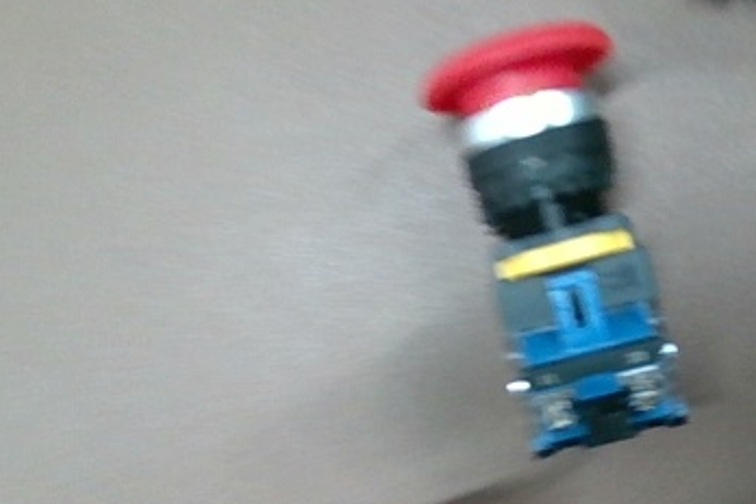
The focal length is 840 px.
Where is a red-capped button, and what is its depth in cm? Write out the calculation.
Position in the image: (537, 57)
Edge pixels: (422, 92), (611, 40)
Apparent size = sqrt((611 - 422)^2 + (92 - 40)^2) = 196 px
Physical size ≈ 3.6 cm
Depth = focal length * physical size / apparent size = 840 * 3.6 / 196 = 15.4 cm
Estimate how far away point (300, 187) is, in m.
0.192
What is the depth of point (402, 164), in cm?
18.9
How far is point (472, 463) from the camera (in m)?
0.194
